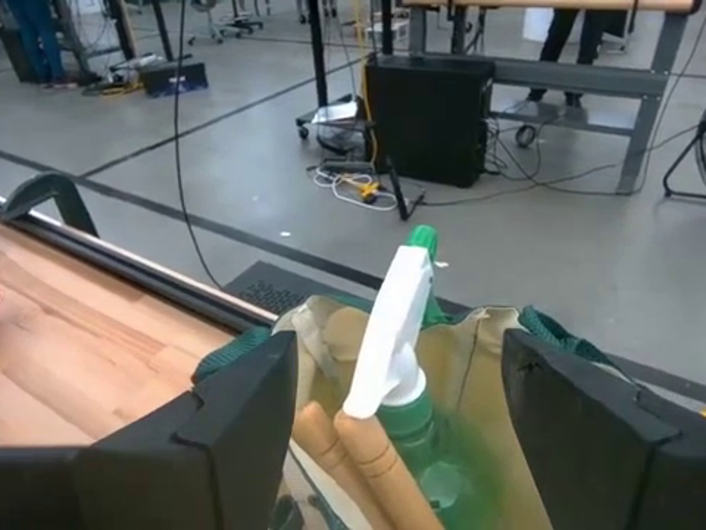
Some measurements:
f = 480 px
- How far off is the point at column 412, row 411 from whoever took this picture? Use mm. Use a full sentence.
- The z-distance from the camera to the point at column 412, row 411 is 205 millimetres.
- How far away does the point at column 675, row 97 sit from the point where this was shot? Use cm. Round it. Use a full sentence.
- Measured from the camera, the point at column 675, row 97 is 327 centimetres away.
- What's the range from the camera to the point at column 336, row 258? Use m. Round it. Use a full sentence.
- The camera sees the point at column 336, row 258 at a depth of 2.05 metres.
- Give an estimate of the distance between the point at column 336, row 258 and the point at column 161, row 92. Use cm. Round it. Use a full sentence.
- The segment joining the point at column 336, row 258 and the point at column 161, row 92 has a length of 323 centimetres.
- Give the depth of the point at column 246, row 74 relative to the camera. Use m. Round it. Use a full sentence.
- In camera coordinates, the point at column 246, row 74 has a depth of 4.67 metres.
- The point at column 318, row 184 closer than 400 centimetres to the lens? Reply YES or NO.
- YES
